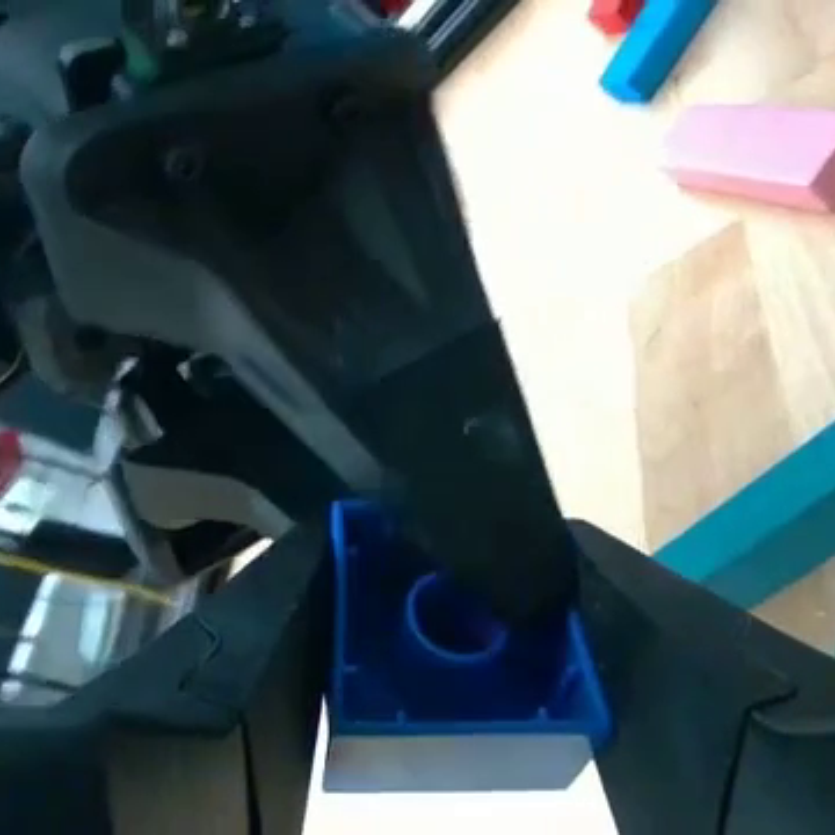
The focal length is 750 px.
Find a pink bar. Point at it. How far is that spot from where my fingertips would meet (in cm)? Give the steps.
Where the fingertips would meet: pixel (456, 556), depth ~ 11.0 cm
Pink bar: pixel (775, 154), depth ~ 22.0 cm
Ahead = object depth - fingertip depth = 22.0 - 11.0 = 11.0 cm
Right of the fingertips ~ 10.5 cm
Down from the fingertips ~ -9.9 cm
Total distance = sqrt(ahead**2 + right**2 + down**2) = sqrt(11.0**2 + 10.5**2 + (-9.9)**2) = 18.1 cm
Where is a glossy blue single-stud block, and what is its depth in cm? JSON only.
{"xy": [465, 694], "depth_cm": 9.2}
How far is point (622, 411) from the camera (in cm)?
24.8
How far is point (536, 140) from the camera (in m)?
0.365
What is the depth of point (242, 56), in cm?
9.9
